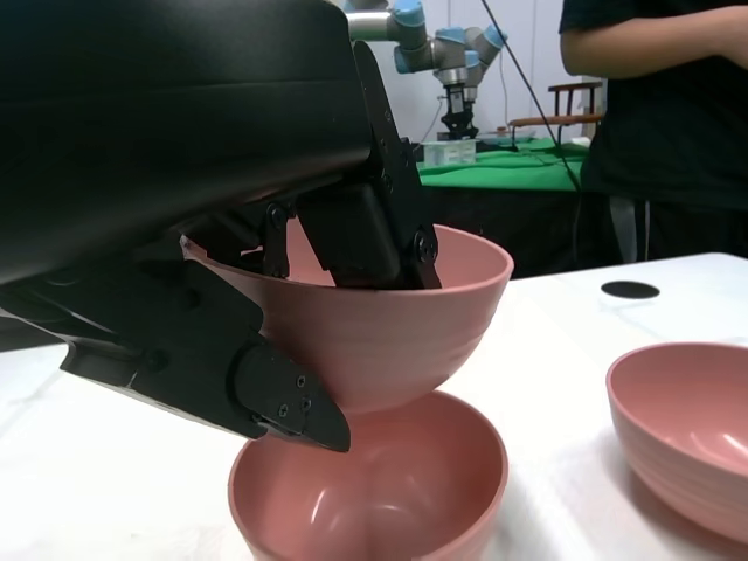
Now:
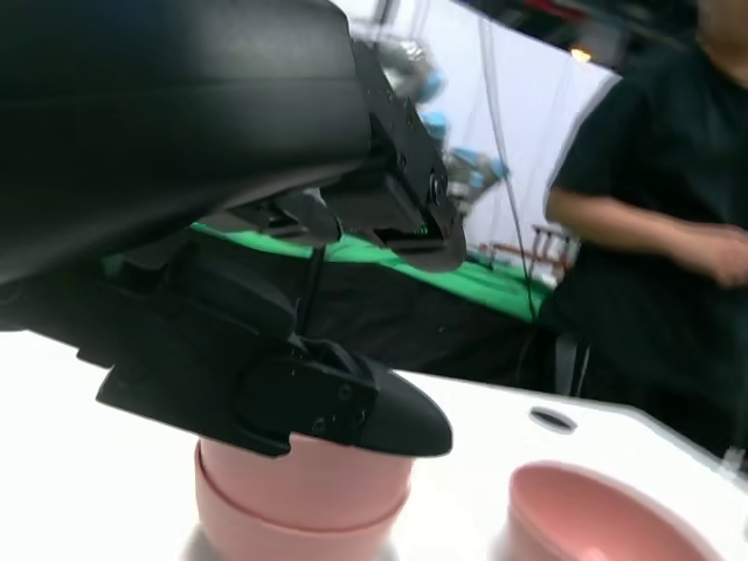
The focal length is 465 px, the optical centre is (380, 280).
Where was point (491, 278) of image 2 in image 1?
[518, 160]
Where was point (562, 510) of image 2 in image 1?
[677, 398]
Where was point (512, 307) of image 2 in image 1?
[550, 183]
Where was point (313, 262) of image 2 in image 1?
hidden
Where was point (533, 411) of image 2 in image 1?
[605, 287]
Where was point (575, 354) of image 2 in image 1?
[634, 211]
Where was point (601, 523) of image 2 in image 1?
[729, 400]
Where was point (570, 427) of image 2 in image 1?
[652, 293]
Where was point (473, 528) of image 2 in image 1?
[576, 445]
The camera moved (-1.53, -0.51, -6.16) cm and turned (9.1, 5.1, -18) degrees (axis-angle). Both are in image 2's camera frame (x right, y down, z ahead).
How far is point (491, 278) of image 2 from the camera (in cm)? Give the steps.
Same point in image 1: (518, 160)
Lens distortion: small
With the camera's turn undone = (518, 160) rotated by (-9.1, -5.1, 18) degrees = (490, 277)
Parallax in x = 490 − 491 = -1 px, too small to triangulate
Depth ≈ 114.1 cm
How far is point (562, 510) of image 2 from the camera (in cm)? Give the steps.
Same point in image 1: (677, 398)
Lens distortion: small
With the camera's turn undone = (677, 398) rotated by (-9.1, -5.1, 18) degrees = (578, 555)
Parallax in y = 555 − 510 = 45 px
Pixels from centre = 555 − 280 = 275 px
Depth = (focal length × move down − pixels from centre × move ahead) ÷ parallax = (465 × (-0.51) − 275 × (-6.16)) ÷ 45 = (-237.15 − (-1694)) ÷ 45 = 1456.85 ÷ 45 = 32.4 cm
